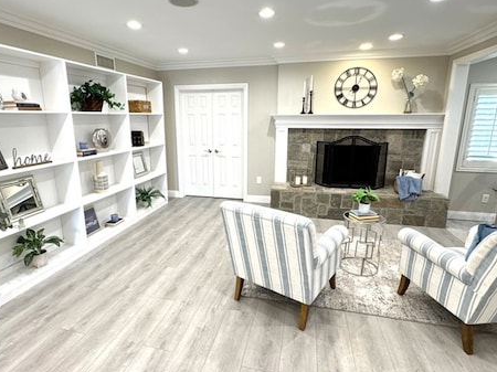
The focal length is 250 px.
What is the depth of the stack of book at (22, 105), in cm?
223.6
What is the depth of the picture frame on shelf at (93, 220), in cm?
320.9
